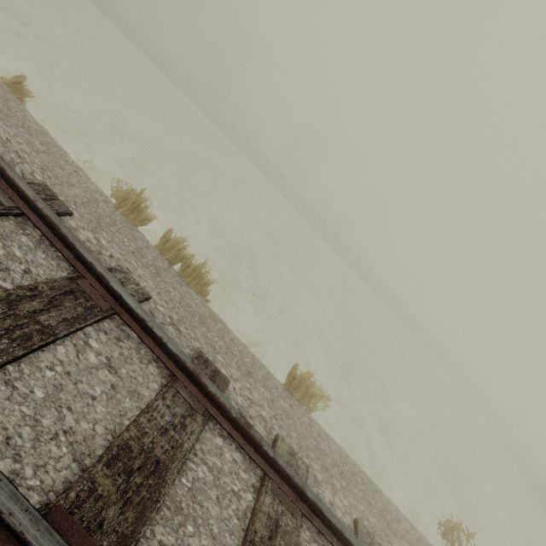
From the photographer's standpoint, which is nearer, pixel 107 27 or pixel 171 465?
pixel 171 465

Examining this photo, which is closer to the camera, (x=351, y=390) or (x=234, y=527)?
(x=234, y=527)

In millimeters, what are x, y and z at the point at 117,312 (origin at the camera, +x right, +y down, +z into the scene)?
(-1596, 407, 2799)

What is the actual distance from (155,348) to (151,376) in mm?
282

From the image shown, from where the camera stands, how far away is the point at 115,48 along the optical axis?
753 inches

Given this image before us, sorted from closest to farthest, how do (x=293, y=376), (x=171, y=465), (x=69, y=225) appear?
(x=171, y=465), (x=69, y=225), (x=293, y=376)

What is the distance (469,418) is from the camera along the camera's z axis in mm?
20609

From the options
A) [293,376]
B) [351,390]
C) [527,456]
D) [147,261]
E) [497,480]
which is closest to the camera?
[147,261]

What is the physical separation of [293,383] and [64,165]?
5.07 metres

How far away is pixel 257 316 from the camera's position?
7938 mm

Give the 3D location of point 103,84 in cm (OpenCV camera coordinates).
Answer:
(-763, -847, 1230)

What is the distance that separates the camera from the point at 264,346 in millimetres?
7133

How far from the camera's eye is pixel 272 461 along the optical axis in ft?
9.14

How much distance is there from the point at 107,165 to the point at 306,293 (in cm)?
933

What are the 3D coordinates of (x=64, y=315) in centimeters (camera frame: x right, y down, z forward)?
(-183, 37, 240)

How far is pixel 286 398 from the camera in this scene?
4.27m

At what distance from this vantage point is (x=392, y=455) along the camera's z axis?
324 inches

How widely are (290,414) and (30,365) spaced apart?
325 cm

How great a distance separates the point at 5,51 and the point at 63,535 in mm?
11883

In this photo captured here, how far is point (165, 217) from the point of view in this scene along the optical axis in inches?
316

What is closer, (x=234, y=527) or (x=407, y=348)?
(x=234, y=527)
